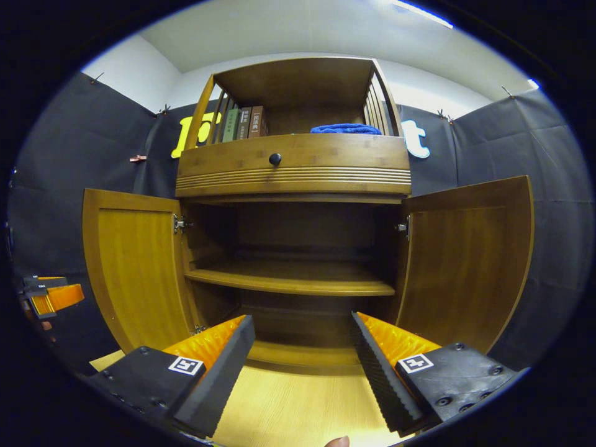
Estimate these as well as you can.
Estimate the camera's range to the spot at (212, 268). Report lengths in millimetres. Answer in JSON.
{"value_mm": 555}

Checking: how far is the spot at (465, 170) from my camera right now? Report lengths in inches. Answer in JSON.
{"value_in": 31.8}

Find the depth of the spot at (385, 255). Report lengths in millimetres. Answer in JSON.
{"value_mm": 526}

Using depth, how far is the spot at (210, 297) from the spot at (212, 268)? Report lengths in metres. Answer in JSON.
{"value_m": 0.128}

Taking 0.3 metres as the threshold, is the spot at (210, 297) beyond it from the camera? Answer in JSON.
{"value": true}

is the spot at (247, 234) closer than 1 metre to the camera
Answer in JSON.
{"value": true}

